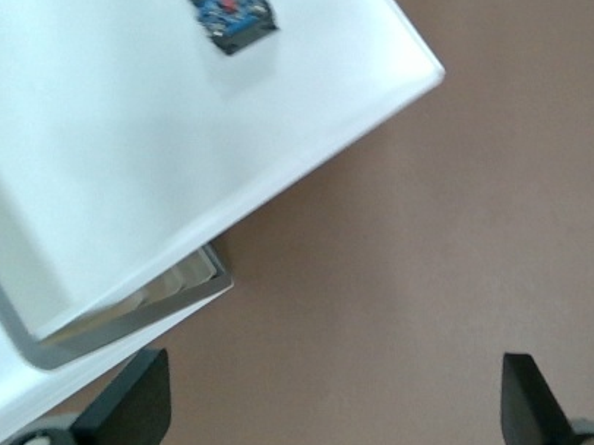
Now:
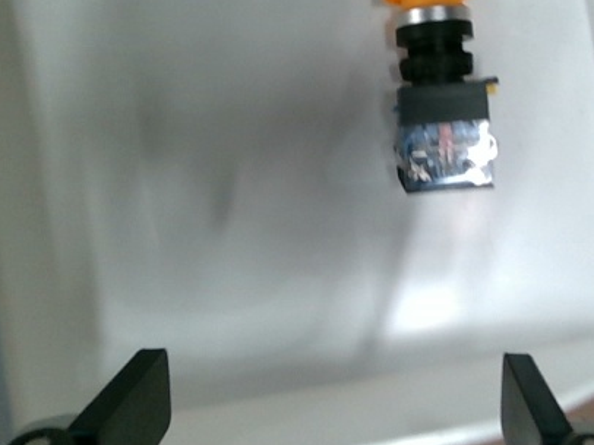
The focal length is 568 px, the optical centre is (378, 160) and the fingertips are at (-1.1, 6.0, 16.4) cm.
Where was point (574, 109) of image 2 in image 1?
out of view
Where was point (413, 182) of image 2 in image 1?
[222, 39]
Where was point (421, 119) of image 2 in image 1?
out of view
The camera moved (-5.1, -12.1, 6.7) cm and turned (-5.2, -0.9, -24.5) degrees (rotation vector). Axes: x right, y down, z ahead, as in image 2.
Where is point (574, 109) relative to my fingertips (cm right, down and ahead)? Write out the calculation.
Same point in image 1: out of view, so can't triangulate
Estimated depth ≈ 23.5 cm
Right of the camera = (x − centre x) × depth ÷ focal length = (574 − 378) × 23.5 ÷ 568 = 8.1 cm
Down from the camera = (y − centre y) × depth ÷ focal length = (109 − 160) × 23.5 ÷ 568 = -2.1 cm
From the fingertips = (right, down, depth) − fingertips = (8.1, -2.1, 23.5) − (-1.1, 6.0, 16.4) = (9.2, -8.1, 7.1) cm
Between the fingers? no
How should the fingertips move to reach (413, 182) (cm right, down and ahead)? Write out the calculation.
Same point in image 1: (222, 39)
Lens distortion: small
Corrected for the turn = (222, 39) rotated by (5.2, 0.9, 24.5) degrees = (304, -68)
Disparity in y = -68 − 182 = -250 px
Pixels from centre = -68 − 160 = -228 px
Depth = (focal length × move down − pixels from centre × move ahead) ÷ disparity = (568 × (-12.1) − (-228) × 6.7) ÷ (-250) = (-6872.8 − (-1527.6)) ÷ (-250) = -5345.2 ÷ (-250) = 21.4 cm
Right of the camera = (x − centre x) × depth ÷ focal length = (413 − 378) × 21.4 ÷ 568 = 1.3 cm
Down from the camera = (y − centre y) × depth ÷ focal length = (182 − 160) × 21.4 ÷ 568 = 0.8 cm
From the fingertips = (right, down, depth) − fingertips = (1.3, 0.8, 21.4) − (-1.1, 6.0, 16.4) = (2.4, -5.2, 5.0) cm
Between the fingers? no
